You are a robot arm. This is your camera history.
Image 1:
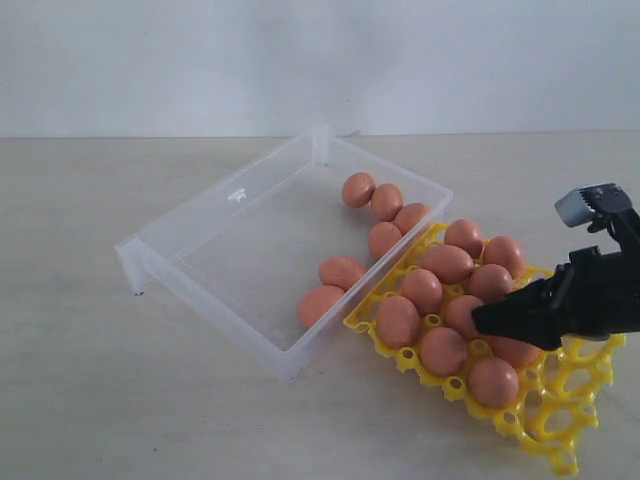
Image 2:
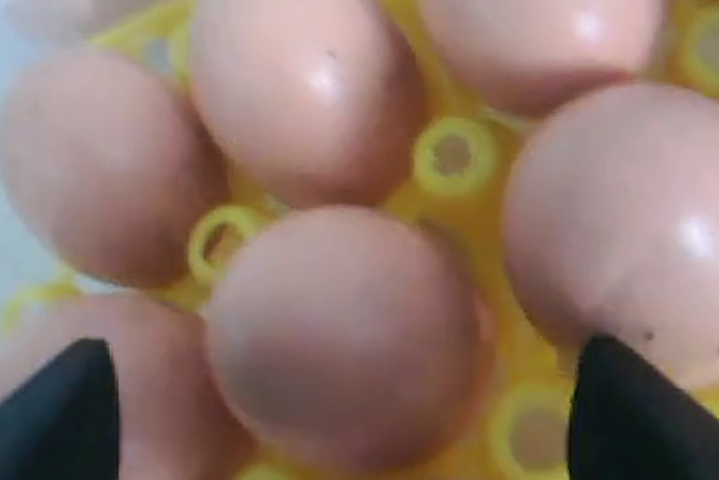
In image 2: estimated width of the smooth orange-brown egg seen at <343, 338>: 4.2 centimetres
